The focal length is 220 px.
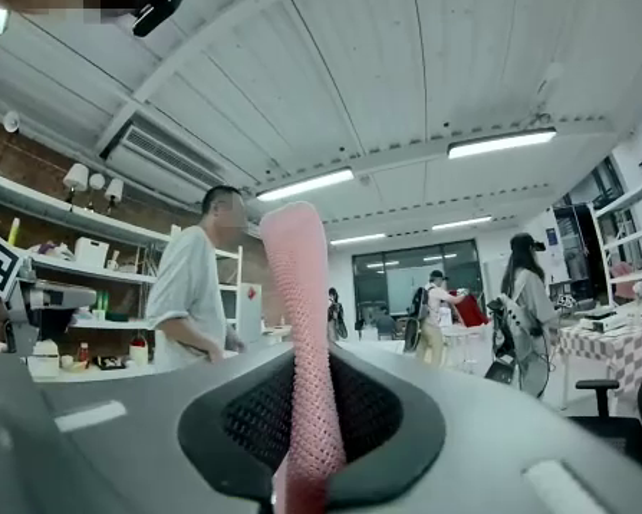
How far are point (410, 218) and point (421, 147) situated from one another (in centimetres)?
196.2

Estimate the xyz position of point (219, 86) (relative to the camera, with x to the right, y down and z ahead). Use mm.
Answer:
(-849, -1386, 1370)

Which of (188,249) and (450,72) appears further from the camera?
(450,72)

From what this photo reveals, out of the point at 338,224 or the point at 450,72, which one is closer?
the point at 450,72

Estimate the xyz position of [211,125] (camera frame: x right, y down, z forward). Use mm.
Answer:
(-1097, -1290, 1787)

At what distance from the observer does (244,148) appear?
218.8 cm

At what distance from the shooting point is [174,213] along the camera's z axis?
2.618 meters

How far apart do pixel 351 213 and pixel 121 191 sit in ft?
11.863

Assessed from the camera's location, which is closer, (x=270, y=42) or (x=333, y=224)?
(x=270, y=42)

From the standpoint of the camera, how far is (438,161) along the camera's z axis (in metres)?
2.468

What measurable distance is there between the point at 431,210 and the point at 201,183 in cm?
381.7

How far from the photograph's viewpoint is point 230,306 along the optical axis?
282.2 cm

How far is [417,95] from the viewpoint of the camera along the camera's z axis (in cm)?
152.0

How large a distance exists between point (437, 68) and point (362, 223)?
3192 mm

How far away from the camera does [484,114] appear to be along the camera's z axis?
5.315 feet

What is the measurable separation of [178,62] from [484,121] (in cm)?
282.6

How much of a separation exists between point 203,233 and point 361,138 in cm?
198.0

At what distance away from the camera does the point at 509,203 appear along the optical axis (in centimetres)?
319.4

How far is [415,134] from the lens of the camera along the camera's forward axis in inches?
79.38

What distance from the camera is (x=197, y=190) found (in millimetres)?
2362

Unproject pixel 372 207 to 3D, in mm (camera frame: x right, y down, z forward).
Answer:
(966, -909, 3897)

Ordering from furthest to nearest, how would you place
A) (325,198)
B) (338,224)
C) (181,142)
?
(338,224) > (325,198) > (181,142)

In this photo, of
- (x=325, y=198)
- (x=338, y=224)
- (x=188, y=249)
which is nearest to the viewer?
(x=188, y=249)
